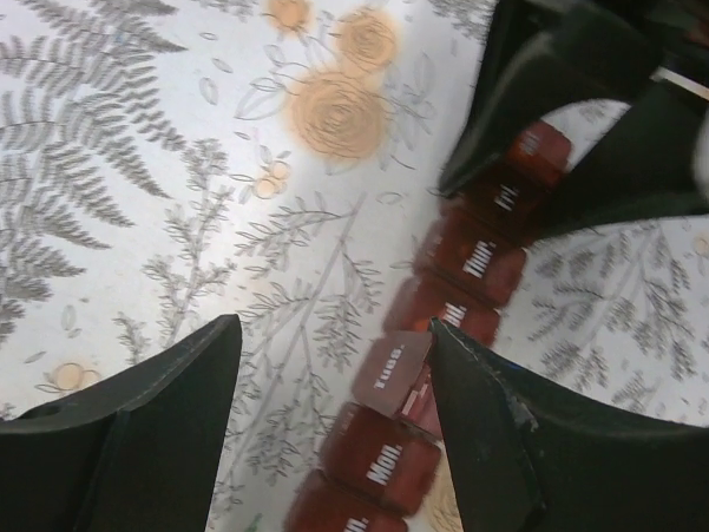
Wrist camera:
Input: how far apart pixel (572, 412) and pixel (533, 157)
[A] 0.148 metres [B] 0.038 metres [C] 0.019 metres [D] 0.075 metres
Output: [A]
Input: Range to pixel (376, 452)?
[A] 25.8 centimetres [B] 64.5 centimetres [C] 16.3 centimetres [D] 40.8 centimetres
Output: [C]
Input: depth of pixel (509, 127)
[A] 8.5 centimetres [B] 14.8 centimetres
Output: [B]
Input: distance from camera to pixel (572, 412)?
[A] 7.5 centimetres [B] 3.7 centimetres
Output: [A]
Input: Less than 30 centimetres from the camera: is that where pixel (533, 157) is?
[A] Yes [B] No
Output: [A]
